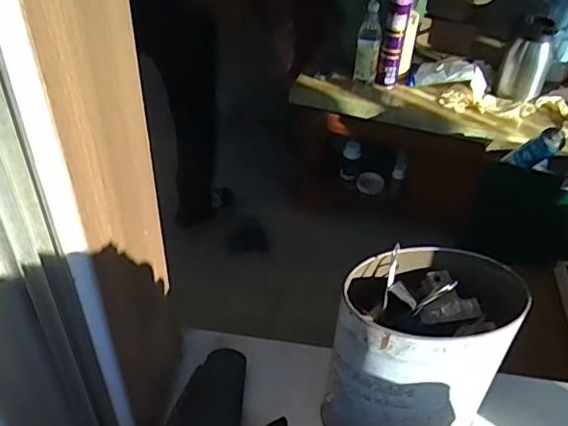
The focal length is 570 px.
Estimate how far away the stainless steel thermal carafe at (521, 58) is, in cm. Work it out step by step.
Endpoints: (541, 15), (513, 101)
Real size ≈ 26.5 cm
Size in pixels = √((541 − 513)² + (101 − 15)²) = 90 px
Distance from the camera = focal length × real size / size in pixels = 570 × 26.5 / 90 = 167.8 cm
